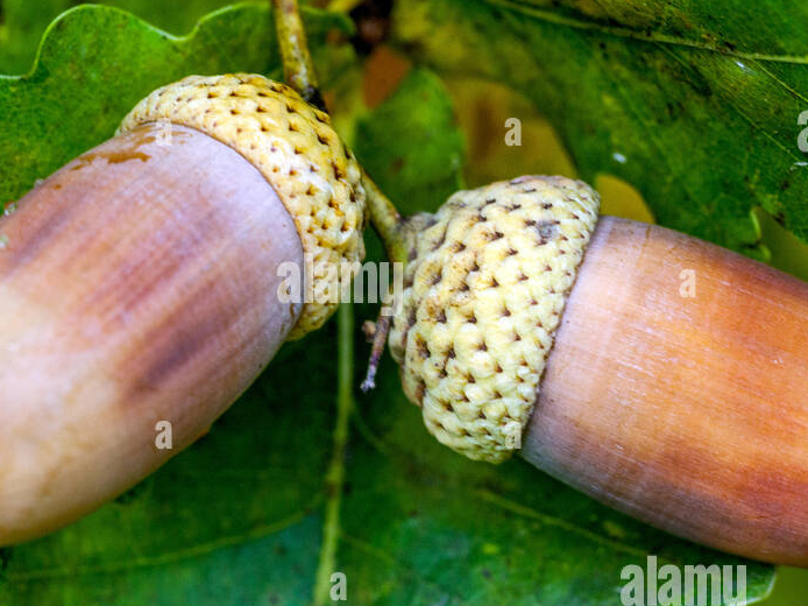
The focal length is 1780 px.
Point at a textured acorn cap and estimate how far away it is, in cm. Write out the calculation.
Location: (489, 307)
Opposite edges: (444, 443), (531, 176)
Span in pixels = sqrt((531 - 444)^2 + (443 - 176)^2) = 281 px
Actual span: about 1.5 cm
Distance = focal length * actual span / span in pixels = 1780 * 1.5 / 281 = 9.5 cm
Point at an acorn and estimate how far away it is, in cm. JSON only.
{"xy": [674, 381], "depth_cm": 9.1}
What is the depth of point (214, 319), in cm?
8.6
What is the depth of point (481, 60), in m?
0.109
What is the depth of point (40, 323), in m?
0.082
